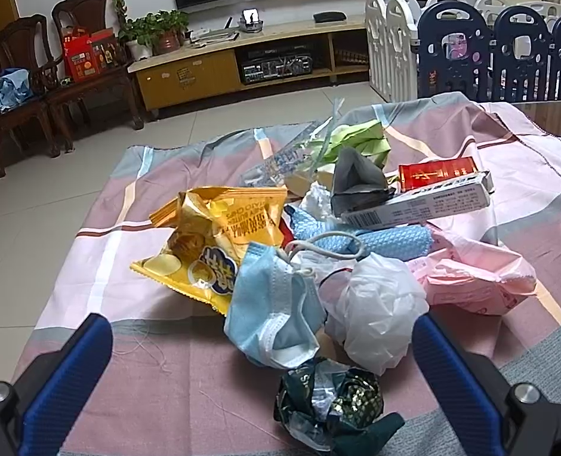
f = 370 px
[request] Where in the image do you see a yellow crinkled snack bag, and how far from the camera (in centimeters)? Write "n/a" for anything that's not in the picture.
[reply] (x=216, y=242), 27 cm
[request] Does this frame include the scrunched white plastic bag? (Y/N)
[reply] Y
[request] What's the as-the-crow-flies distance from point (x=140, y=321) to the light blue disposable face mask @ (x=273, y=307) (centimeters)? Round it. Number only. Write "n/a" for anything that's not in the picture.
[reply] 14
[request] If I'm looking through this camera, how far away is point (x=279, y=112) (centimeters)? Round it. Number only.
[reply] 199
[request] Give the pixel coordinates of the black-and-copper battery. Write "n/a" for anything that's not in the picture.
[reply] n/a
